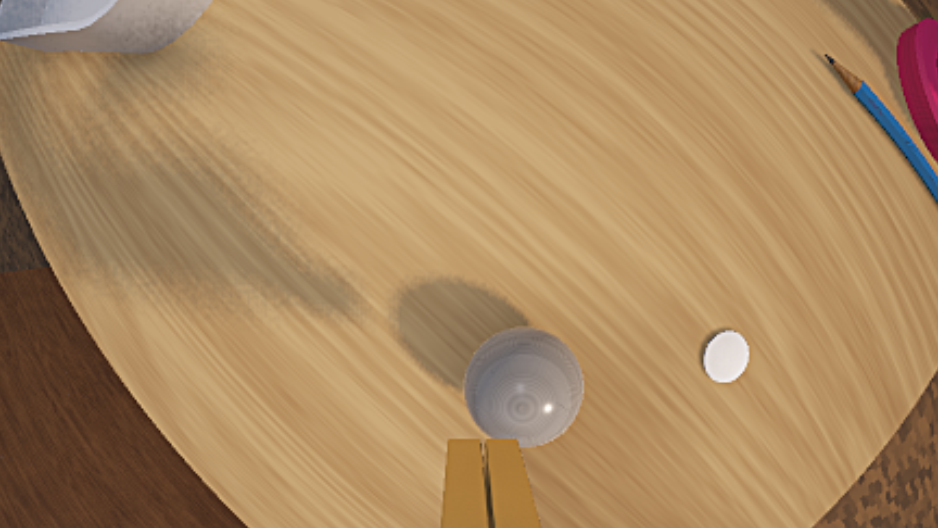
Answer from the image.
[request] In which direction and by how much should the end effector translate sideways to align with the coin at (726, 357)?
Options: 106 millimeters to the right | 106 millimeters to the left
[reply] 106 millimeters to the right
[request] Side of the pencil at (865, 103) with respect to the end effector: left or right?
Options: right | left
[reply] right
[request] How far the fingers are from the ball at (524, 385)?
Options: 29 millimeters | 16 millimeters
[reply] 29 millimeters
